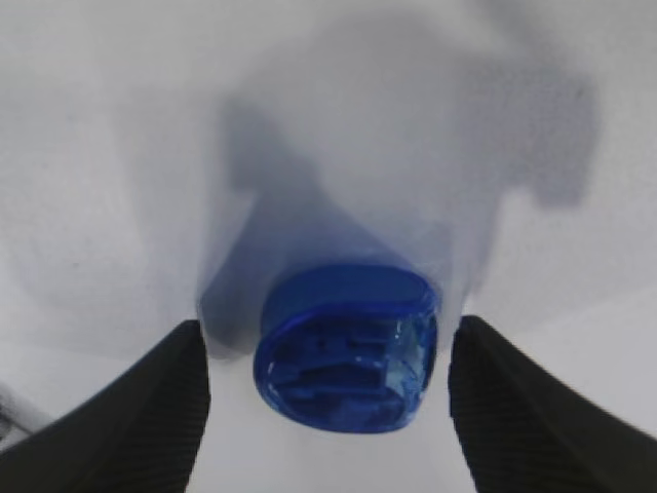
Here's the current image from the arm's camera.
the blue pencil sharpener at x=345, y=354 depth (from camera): 107 mm
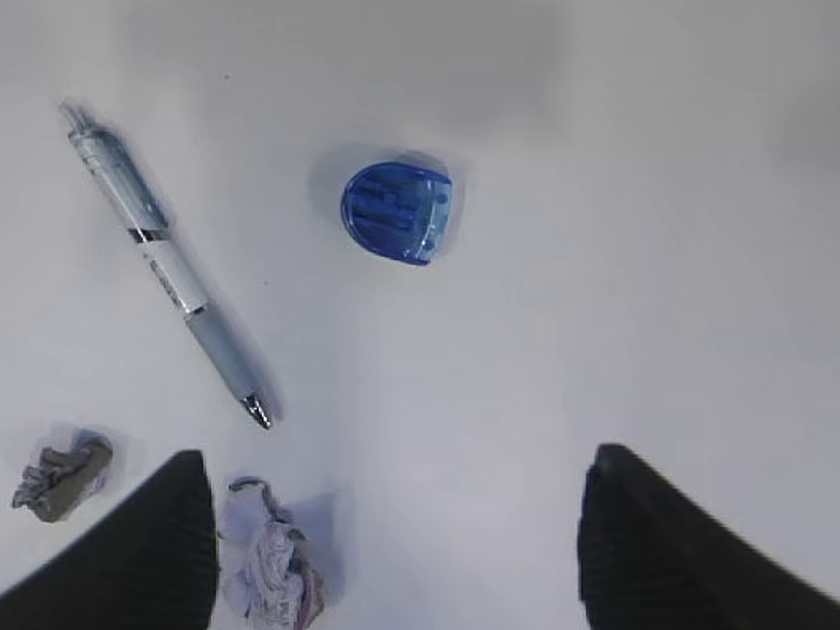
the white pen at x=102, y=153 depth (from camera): 303 mm
